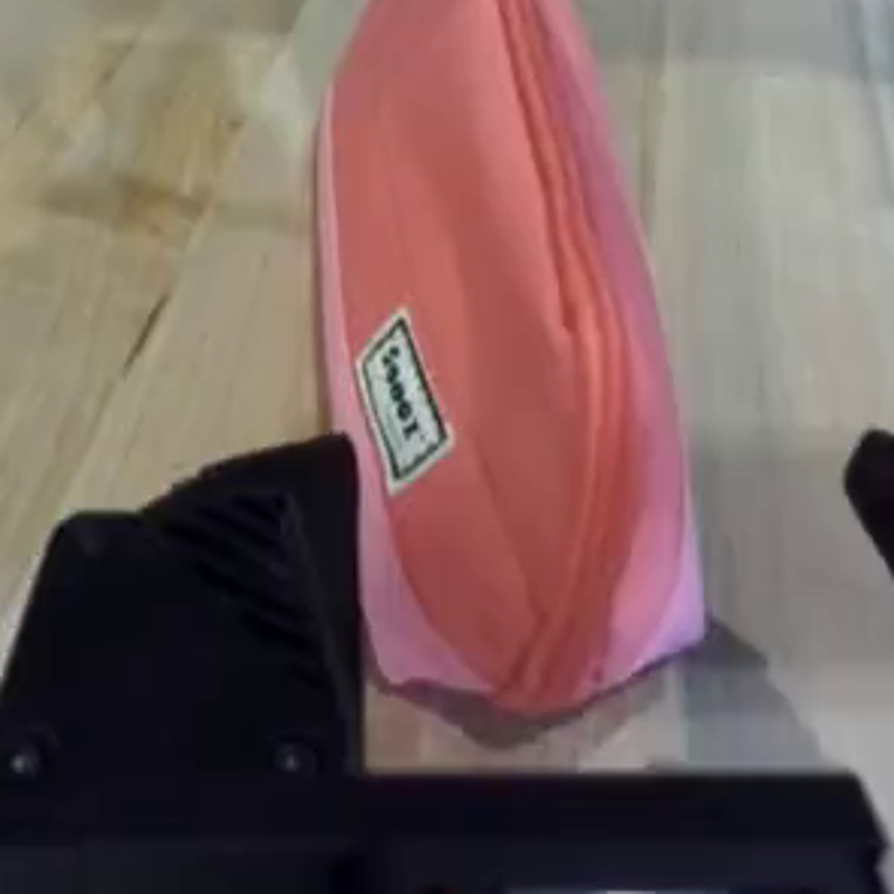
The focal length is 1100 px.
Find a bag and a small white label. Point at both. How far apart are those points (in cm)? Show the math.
Bag: at (496, 345), depth ≈ 22.1 cm
Small white label: at (403, 406), depth ≈ 22.8 cm
Offset in the image plane ≈ 2.2 cm
Depth offset = 22.8 − 22.1 = 0.7 cm
Straight-line distance = √(offset in the image plane² + depth offset²) = √(2.2² + 0.7²) = 2.3 cm
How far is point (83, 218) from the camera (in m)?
0.313
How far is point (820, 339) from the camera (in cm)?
34.2
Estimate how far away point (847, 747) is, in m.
0.253
